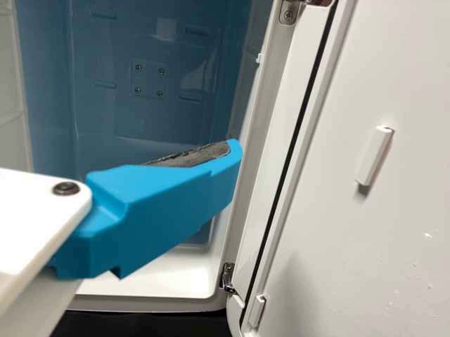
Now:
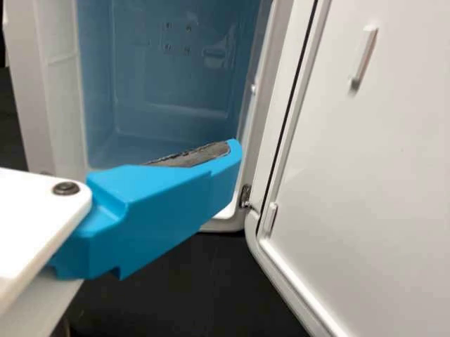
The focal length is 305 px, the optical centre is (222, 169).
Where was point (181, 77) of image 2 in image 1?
[153, 122]
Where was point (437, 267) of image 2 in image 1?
out of view
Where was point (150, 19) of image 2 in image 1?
[117, 61]
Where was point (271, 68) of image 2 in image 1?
[256, 141]
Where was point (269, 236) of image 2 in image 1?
[256, 330]
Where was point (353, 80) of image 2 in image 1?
[360, 183]
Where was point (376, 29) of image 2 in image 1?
[392, 131]
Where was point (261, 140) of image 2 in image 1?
[246, 216]
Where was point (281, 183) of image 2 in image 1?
[270, 273]
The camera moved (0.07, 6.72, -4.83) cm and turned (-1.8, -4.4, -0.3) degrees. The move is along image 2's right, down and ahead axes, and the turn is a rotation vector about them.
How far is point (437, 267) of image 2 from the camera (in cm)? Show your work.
Match in image 1: out of view, so can't triangulate
Depth by eye ≈ 18.3 cm
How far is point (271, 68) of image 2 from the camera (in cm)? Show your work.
Match in image 1: (256, 141)
Lens distortion: small
With the camera's turn undone = (256, 141) rotated by (1.8, 4.4, 0.3) degrees = (280, 131)
Disparity in y = 131 - 68 = 63 px
Pixels from centre = 131 - 169 = -38 px
Depth = (focal length * move down - pixels from centre * move ahead) / disparity = (305 * 6.72 - (-38) * (-4.83)) / 63 = (2049.6 - 183.54) / 63 = 1866.06 / 63 = 29.6 cm
